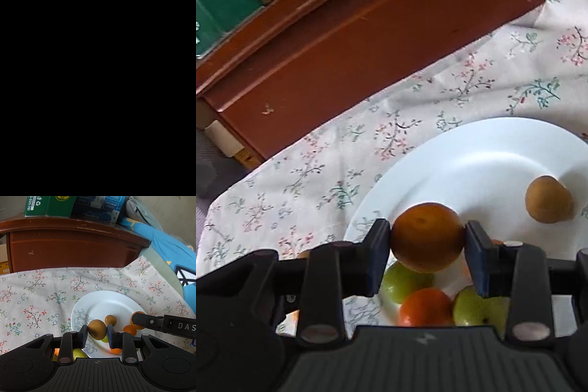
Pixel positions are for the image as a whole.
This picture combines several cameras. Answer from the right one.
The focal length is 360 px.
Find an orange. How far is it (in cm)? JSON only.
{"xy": [427, 236], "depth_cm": 13.4}
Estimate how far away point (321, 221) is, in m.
0.323
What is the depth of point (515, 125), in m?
0.270
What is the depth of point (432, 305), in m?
0.187
